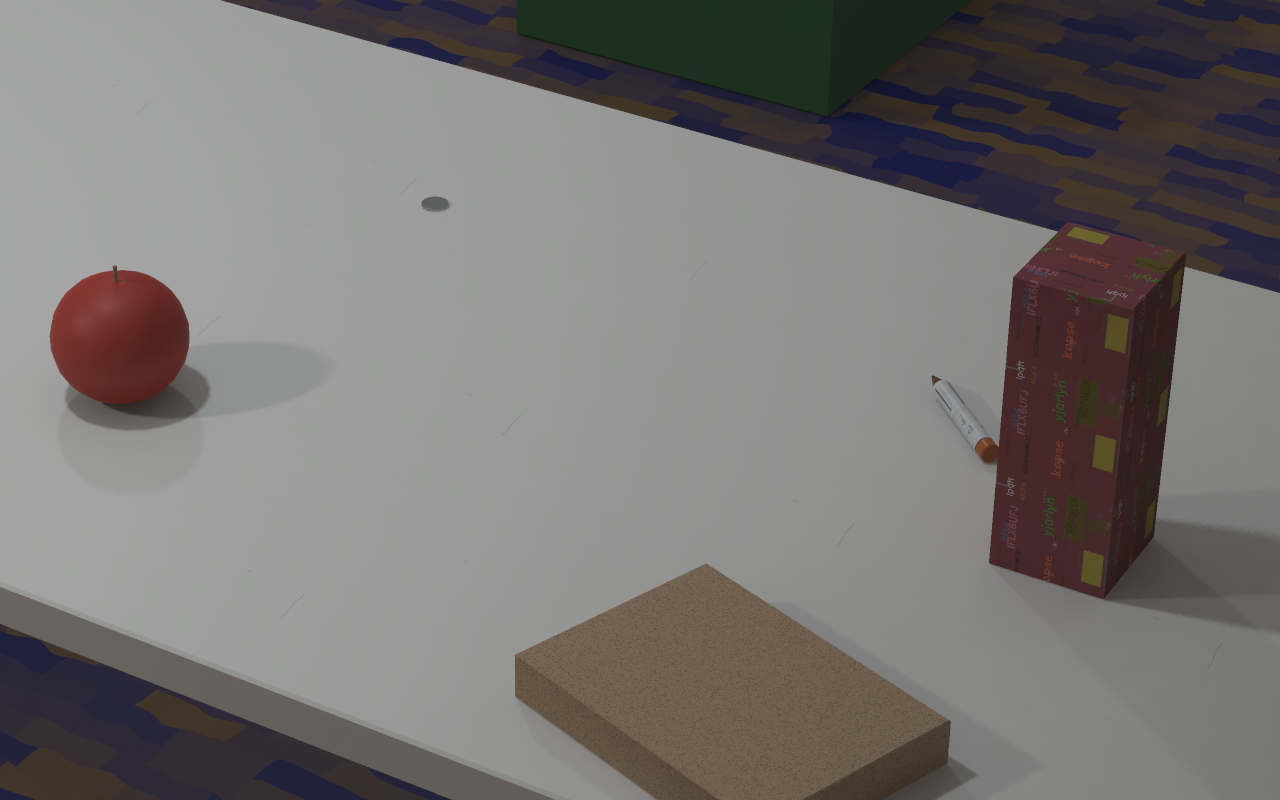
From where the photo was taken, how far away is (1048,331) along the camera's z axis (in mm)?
1791

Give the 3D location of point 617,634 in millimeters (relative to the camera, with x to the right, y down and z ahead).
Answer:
(-12, 125, 1768)

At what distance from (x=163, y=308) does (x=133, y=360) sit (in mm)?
37

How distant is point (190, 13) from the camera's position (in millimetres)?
2501

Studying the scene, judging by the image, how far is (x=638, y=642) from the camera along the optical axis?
176.2 cm

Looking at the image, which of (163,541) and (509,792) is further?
(163,541)

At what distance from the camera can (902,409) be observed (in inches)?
79.74

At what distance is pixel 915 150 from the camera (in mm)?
3792

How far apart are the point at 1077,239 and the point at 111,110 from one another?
82.4 cm

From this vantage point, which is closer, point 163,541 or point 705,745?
point 705,745

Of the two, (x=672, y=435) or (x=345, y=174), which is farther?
(x=345, y=174)

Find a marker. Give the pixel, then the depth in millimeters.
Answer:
(965,419), 1995 millimeters

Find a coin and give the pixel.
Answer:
(434, 204)

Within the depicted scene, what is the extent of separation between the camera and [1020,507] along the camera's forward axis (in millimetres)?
1853

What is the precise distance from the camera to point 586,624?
5.825 ft

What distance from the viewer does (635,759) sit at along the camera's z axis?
169.6 cm

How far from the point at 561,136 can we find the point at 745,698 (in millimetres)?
710

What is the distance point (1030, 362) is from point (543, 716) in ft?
1.07

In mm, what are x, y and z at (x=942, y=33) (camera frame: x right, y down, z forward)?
(370, -448, 4065)
